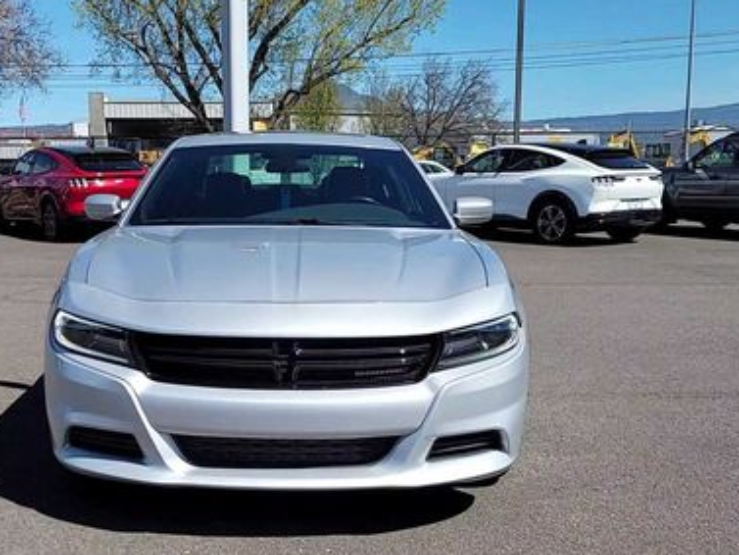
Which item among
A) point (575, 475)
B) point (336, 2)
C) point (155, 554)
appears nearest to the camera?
point (155, 554)

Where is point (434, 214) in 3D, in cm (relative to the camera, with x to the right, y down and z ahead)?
(35, -34, 509)

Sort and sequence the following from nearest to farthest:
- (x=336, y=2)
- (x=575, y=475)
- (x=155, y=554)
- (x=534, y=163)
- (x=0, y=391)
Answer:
(x=155, y=554)
(x=575, y=475)
(x=0, y=391)
(x=534, y=163)
(x=336, y=2)

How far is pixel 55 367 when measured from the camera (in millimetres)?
3526

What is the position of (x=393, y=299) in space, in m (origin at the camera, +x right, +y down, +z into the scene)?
(0.09, 0.08, 3.57)

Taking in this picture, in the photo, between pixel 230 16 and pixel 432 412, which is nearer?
pixel 432 412

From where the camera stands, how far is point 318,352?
338cm

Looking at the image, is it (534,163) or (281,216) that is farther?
(534,163)

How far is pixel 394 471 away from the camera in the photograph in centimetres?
344

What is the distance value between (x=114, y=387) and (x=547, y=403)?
10.4ft

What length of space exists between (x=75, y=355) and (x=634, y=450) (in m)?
2.94

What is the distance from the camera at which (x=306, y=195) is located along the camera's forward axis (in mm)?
5171

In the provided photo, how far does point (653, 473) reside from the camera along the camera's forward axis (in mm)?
4546

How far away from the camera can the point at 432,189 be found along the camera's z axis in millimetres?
5310

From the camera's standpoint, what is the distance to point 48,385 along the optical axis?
11.8 feet

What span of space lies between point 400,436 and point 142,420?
0.97 meters

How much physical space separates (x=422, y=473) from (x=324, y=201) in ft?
6.83

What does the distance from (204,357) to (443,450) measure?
983mm

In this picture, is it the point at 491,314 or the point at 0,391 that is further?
the point at 0,391

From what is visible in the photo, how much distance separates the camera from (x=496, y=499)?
413cm

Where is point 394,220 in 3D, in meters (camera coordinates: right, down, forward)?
(0.13, -0.30, 4.92)

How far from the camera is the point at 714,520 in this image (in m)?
3.99

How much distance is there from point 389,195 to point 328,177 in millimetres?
361
